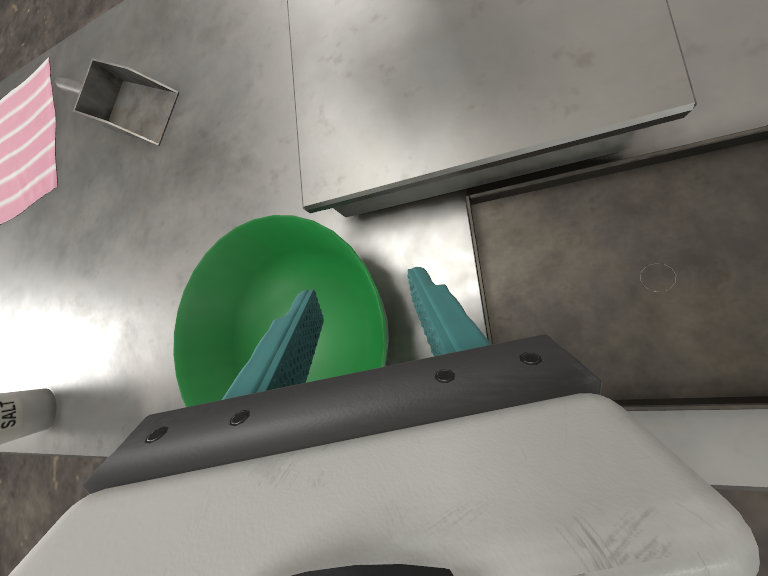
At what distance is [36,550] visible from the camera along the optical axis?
4.7 centimetres

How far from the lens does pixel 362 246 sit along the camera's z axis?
0.322 metres

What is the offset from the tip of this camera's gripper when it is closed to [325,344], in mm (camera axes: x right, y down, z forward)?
(-54, 60, 136)

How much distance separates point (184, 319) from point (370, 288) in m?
0.189

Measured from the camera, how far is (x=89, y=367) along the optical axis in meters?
0.449

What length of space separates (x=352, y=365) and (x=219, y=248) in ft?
0.591

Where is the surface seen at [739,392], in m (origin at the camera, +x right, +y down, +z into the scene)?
(0.267, 0.078, 0.211)

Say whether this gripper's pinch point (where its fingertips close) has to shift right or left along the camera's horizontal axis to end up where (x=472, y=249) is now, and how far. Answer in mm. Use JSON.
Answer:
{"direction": "right", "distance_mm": 102}

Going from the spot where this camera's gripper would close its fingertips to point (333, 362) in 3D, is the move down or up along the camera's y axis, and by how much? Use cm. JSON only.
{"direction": "down", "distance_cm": 7.9}

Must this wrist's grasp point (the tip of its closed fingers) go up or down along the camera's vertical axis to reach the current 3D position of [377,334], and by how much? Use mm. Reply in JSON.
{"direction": "down", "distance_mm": 42}

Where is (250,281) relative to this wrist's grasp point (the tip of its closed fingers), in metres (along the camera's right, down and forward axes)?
(-0.140, -0.012, 0.136)

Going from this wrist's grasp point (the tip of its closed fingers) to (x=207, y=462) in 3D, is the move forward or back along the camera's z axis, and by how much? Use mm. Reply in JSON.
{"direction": "back", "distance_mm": 127}

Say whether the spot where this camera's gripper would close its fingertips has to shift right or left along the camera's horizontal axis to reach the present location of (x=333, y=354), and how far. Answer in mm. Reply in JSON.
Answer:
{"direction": "left", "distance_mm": 44}

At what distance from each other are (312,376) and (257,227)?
0.567 ft

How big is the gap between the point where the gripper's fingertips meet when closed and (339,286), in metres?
0.141

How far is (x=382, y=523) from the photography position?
41mm

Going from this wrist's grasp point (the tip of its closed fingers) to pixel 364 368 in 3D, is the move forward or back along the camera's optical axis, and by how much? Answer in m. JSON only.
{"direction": "forward", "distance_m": 0.104}

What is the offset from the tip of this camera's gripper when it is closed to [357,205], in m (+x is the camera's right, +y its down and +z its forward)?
(-0.015, -0.091, 0.109)

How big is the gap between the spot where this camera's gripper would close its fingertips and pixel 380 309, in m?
0.031

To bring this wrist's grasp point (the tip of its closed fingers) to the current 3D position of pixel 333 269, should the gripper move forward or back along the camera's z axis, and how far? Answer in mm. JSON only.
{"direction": "forward", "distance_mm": 123}
